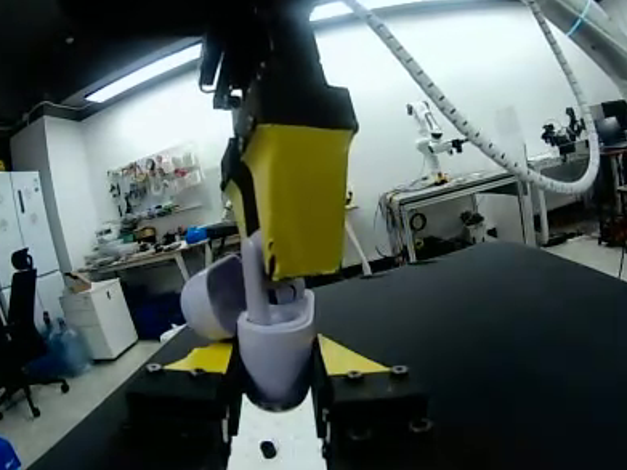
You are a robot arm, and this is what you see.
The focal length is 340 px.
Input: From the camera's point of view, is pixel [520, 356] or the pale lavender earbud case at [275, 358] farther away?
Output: pixel [520, 356]
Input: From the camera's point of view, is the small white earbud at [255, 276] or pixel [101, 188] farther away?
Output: pixel [101, 188]
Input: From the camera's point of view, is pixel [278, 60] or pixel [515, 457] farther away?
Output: pixel [515, 457]
